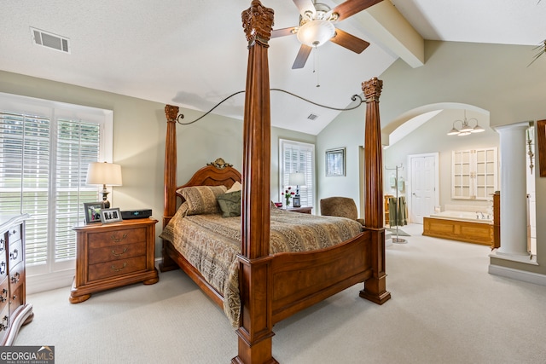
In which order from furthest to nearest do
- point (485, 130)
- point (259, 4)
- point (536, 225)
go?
1. point (485, 130)
2. point (536, 225)
3. point (259, 4)

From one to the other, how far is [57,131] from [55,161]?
0.38 metres

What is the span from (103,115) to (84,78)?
1.58 ft

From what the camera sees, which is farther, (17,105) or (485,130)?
(485,130)

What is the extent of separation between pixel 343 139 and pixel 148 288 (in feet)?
14.8

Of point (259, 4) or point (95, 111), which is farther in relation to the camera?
point (95, 111)

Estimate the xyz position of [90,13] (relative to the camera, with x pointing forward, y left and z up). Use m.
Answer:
(2.13, 1.73, 1.60)

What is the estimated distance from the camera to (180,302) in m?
2.40

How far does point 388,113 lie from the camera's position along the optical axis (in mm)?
4316

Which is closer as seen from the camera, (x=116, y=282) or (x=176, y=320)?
(x=176, y=320)

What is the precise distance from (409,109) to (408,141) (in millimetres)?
4067

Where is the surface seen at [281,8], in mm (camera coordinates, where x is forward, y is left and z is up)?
(2664, -106, 2052)

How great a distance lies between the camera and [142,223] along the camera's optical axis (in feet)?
8.98

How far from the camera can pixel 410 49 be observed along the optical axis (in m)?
3.43

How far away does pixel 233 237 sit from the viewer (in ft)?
6.60

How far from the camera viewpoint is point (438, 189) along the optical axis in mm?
6848

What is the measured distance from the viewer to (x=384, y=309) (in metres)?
2.27

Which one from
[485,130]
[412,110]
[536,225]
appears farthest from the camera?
[485,130]

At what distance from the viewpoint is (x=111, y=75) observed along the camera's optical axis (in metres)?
2.88

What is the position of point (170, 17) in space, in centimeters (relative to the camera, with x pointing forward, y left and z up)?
(233, 107, 171)

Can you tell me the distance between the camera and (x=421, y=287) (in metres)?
2.71

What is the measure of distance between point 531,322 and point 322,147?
14.2 feet

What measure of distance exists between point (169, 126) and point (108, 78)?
2.93 ft
